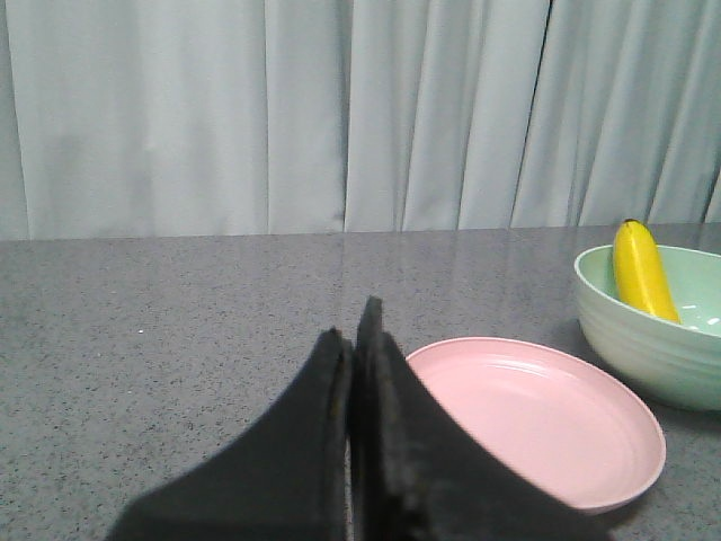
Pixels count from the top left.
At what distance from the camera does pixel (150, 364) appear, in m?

0.496 meters

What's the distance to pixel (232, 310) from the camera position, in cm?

60.1 centimeters

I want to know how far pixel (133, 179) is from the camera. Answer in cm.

77.7 centimeters

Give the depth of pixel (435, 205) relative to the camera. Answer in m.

0.896 meters

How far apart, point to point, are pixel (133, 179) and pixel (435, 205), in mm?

456 millimeters

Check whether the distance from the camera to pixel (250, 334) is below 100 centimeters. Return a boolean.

True

